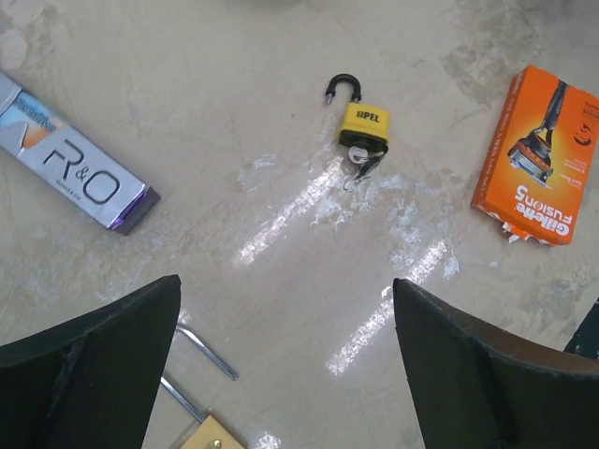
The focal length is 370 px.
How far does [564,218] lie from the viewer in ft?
1.191

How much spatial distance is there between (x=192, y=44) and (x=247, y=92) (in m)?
0.075

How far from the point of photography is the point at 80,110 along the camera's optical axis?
33.7 centimetres

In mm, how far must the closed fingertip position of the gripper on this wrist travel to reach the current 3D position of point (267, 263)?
189

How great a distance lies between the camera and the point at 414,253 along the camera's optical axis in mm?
357

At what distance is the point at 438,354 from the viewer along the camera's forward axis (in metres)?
0.100

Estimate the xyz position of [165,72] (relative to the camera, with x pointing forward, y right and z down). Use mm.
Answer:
(356, -138, -153)

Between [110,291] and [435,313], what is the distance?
29.2 cm

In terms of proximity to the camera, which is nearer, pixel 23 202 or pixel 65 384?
pixel 65 384

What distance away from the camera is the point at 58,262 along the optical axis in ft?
1.014

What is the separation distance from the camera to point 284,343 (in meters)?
0.323

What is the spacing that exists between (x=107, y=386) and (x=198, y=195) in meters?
0.259

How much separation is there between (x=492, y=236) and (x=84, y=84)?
42.9cm

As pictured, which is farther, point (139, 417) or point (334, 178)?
point (334, 178)

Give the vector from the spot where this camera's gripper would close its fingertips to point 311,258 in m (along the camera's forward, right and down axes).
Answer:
(0.193, 0.013, 0.005)

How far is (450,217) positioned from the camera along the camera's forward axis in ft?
1.215

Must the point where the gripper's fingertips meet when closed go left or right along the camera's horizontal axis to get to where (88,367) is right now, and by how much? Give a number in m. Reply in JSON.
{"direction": "left", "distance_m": 0.043}

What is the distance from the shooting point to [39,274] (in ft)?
1.001

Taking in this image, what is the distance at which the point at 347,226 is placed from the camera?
0.353m

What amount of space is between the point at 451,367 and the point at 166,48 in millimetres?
387

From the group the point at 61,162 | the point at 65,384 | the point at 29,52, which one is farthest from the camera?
the point at 29,52

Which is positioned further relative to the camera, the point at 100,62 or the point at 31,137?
the point at 100,62

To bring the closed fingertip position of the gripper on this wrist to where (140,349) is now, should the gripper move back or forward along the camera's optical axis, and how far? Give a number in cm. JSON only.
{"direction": "back", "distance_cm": 3.7}

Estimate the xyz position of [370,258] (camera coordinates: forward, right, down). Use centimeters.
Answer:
(35.0, 6.2, 3.0)

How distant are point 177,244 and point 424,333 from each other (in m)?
0.263

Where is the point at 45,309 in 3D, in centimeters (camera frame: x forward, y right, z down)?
(30.1, -21.7, 6.8)

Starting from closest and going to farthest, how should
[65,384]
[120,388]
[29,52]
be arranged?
[65,384] → [120,388] → [29,52]
